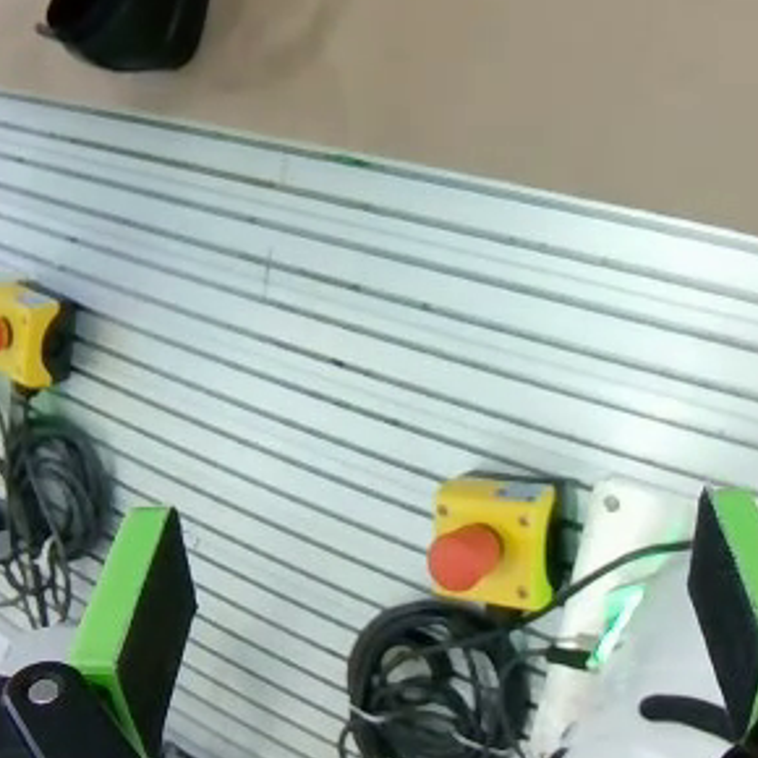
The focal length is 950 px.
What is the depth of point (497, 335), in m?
0.65
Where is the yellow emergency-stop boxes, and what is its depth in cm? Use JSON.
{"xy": [484, 537], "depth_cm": 57.4}
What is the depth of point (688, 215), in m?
0.44
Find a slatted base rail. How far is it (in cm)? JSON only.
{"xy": [453, 280], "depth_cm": 65.9}
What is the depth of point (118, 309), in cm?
81.8
